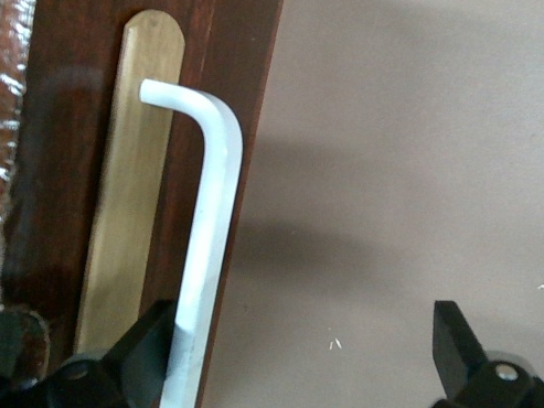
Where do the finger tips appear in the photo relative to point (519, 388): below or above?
above

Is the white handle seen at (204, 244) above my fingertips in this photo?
yes

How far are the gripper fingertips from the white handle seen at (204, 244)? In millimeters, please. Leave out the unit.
58

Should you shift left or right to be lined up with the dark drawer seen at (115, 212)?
left

